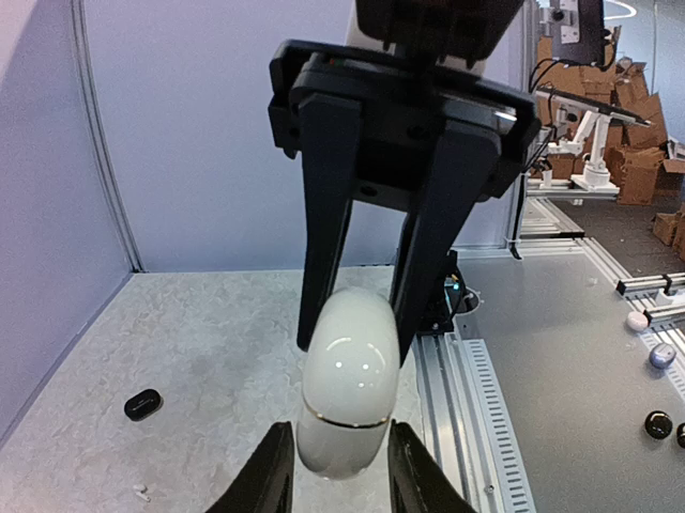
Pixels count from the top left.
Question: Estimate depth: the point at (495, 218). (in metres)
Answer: 0.835 metres

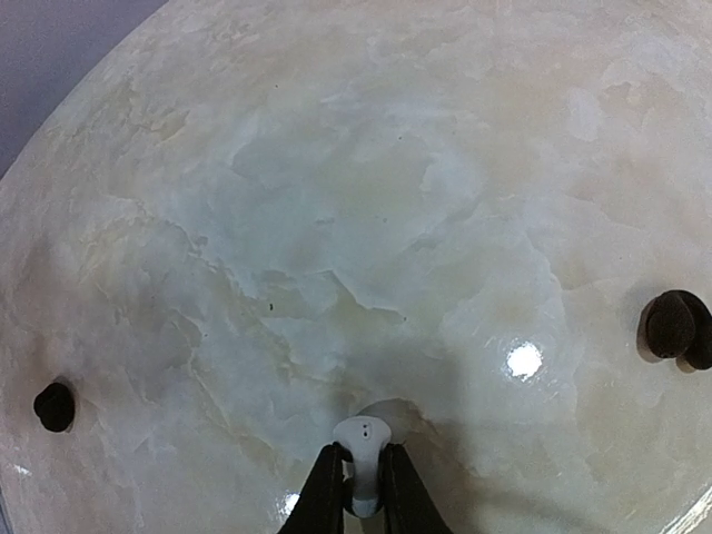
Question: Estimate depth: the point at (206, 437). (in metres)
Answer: 0.115 metres

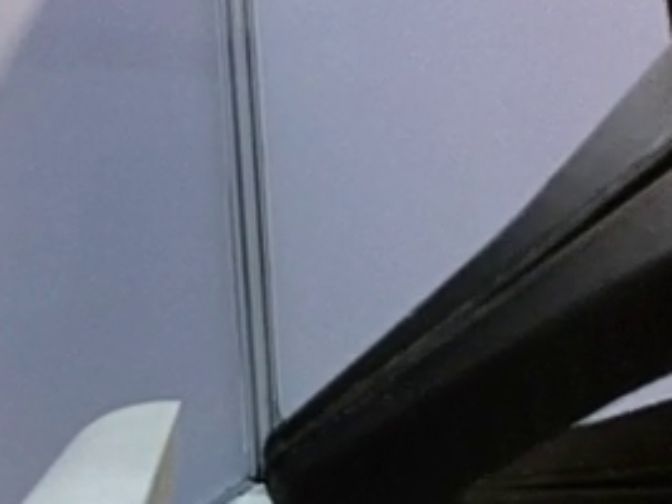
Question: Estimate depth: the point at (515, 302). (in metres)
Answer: 0.073 metres

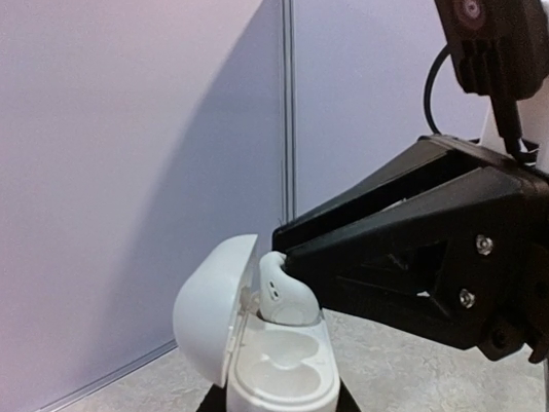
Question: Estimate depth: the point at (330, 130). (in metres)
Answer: 0.917 metres

